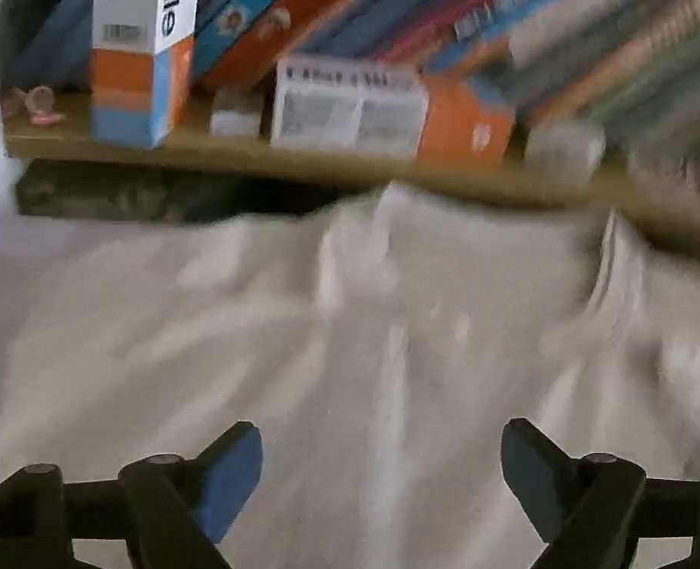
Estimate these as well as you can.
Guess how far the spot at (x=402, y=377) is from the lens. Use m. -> roughly 0.247m
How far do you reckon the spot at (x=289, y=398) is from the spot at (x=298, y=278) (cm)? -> roughly 6.9cm
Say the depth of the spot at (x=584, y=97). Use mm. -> roughly 373mm
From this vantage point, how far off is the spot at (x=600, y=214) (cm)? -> roughly 34.5cm
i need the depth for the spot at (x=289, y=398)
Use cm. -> roughly 22.9cm
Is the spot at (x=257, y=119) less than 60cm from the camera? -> yes
